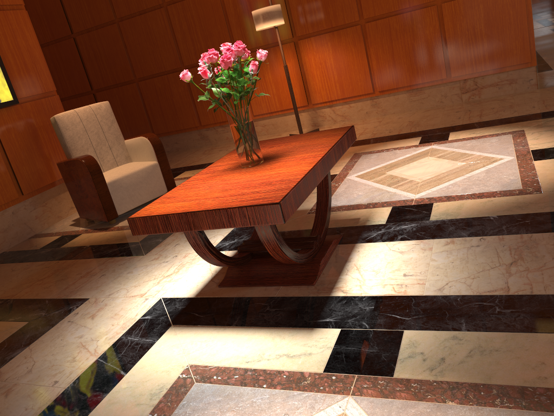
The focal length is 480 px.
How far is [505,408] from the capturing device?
1.30 m

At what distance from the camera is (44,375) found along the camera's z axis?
2031 millimetres

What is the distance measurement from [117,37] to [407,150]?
4.45m

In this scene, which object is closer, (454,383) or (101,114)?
(454,383)

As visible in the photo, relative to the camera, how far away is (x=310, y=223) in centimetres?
293

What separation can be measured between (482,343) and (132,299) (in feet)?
5.67

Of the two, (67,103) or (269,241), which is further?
(67,103)

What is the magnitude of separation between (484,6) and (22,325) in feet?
15.7

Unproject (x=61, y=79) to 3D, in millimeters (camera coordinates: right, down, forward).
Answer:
(-3188, -1616, 7088)

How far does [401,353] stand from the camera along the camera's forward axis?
5.29 feet

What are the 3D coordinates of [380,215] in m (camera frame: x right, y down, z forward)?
(0.60, 0.15, 2.78)

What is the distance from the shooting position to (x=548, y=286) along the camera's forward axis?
5.78ft

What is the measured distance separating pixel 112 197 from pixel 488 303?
10.2 ft

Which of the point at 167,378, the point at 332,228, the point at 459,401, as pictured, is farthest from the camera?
the point at 332,228

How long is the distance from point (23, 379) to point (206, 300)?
0.83m

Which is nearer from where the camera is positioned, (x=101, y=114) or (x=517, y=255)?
(x=517, y=255)

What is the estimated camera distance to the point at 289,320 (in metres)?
1.97

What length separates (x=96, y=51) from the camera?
263 inches

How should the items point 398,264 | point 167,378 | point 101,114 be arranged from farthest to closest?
point 101,114, point 398,264, point 167,378

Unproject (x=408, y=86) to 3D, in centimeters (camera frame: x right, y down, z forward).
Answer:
(146, -113, 532)

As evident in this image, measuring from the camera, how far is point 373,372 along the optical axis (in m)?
1.56

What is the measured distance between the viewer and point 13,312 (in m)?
2.76

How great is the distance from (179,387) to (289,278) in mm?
754
